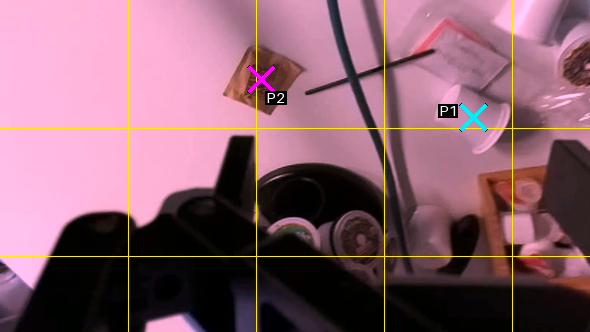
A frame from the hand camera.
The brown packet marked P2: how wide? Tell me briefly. Maybe 4.9 cm.
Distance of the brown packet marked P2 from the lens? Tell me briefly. Approximately 48.2 cm.
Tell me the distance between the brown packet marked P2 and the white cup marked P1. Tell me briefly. roughly 18.2 cm
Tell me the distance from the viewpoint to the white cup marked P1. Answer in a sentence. Its depth is about 43.6 cm.
